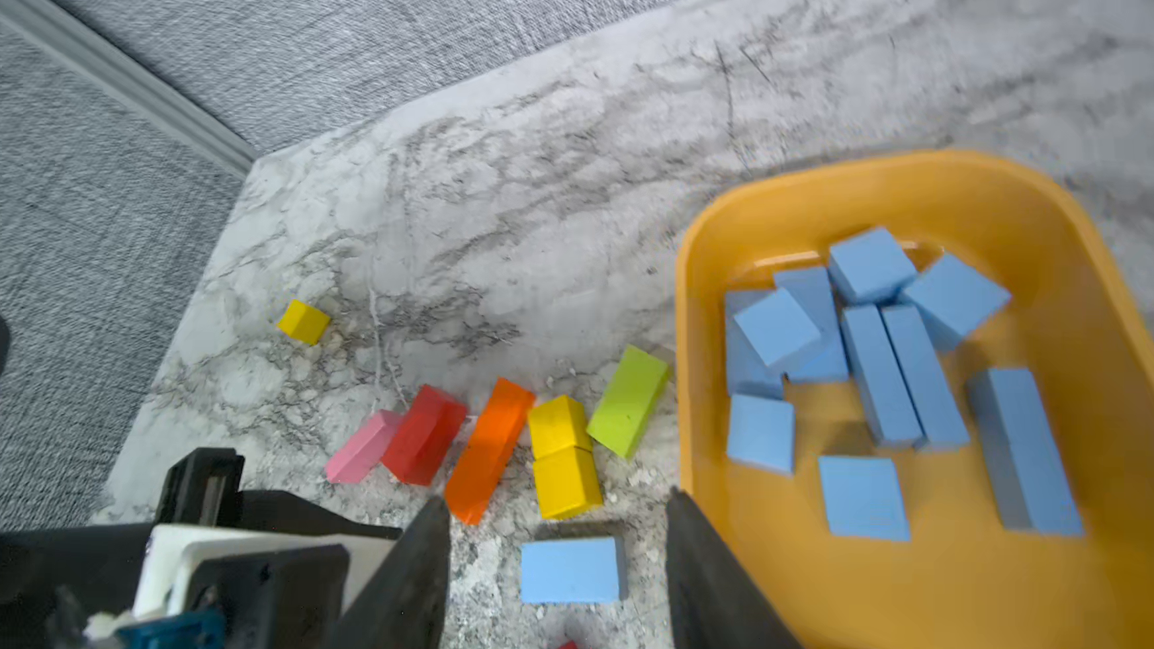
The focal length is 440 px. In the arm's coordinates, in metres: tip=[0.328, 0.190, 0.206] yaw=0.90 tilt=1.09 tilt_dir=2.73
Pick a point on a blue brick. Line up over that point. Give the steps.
Blue brick: at (875, 368)
Where the gripper would land: (714, 554)
Error right in the picture ≈ 0.096 m
Error up in the picture ≈ 0.071 m
Picture right, in the arm's axes = (cos(yaw), sin(yaw)) = (cos(0.90), sin(0.90)) = (0.622, 0.783)
Picture up, in the arm's axes = (-sin(yaw), cos(yaw)) = (-0.783, 0.622)
Move = error right · picture right + error up · picture up = 0.096 · (0.622, 0.783) + 0.071 · (-0.783, 0.622) = (0.004, 0.119) m
New position = tip + move = (0.328, 0.190) + (0.004, 0.119) = (0.332, 0.309) m
Distance to move = √(0.004² + 0.119²) = 0.119 m
Lined up to begin with (within 0.02 m)? 0.119 ≥ 0.02, so no
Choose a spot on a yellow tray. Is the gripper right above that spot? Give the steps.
Yellow tray: at (977, 600)
Where the gripper would land: (714, 554)
Error right in the picture ≈ 0.108 m
Error up in the picture ≈ -0.017 m
Picture right, in the arm's axes = (cos(yaw), sin(yaw)) = (cos(0.90), sin(0.90)) = (0.622, 0.783)
Picture up, in the arm's axes = (-sin(yaw), cos(yaw)) = (-0.783, 0.622)
Move = error right · picture right + error up · picture up = 0.108 · (0.622, 0.783) + (-0.017) · (-0.783, 0.622) = (0.080, 0.074) m
New position = tip + move = (0.328, 0.190) + (0.080, 0.074) = (0.408, 0.264) m
Distance to move = √(0.080² + 0.074²) = 0.109 m
Lined up (within 0.02 m)? 0.109 ≥ 0.02, so no
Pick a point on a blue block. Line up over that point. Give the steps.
Blue block: at (1017, 440)
Where the gripper would land: (714, 554)
Error right in the picture ≈ 0.136 m
Error up in the picture ≈ 0.036 m
Picture right, in the arm's axes = (cos(yaw), sin(yaw)) = (cos(0.90), sin(0.90)) = (0.622, 0.783)
Picture up, in the arm's axes = (-sin(yaw), cos(yaw)) = (-0.783, 0.622)
Move = error right · picture right + error up · picture up = 0.136 · (0.622, 0.783) + 0.036 · (-0.783, 0.622) = (0.056, 0.129) m
New position = tip + move = (0.328, 0.190) + (0.056, 0.129) = (0.384, 0.319) m
Distance to move = √(0.056² + 0.129²) = 0.141 m
Lined up to begin with (within 0.02 m)? 0.141 ≥ 0.02, so no
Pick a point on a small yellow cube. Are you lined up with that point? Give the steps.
Small yellow cube: at (302, 324)
Where the gripper would land: (714, 554)
Error right in the picture ≈ -0.370 m
Error up in the picture ≈ 0.191 m
Picture right, in the arm's axes = (cos(yaw), sin(yaw)) = (cos(0.90), sin(0.90)) = (0.622, 0.783)
Picture up, in the arm's axes = (-sin(yaw), cos(yaw)) = (-0.783, 0.622)
Move = error right · picture right + error up · picture up = -0.370 · (0.622, 0.783) + 0.191 · (-0.783, 0.622) = (-0.380, -0.171) m
New position = tip + move = (0.328, 0.190) + (-0.380, -0.171) = (-0.052, 0.019) m
Distance to move = √((-0.380)² + (-0.171)²) = 0.417 m
Lined up (within 0.02 m)? 0.417 ≥ 0.02, so no
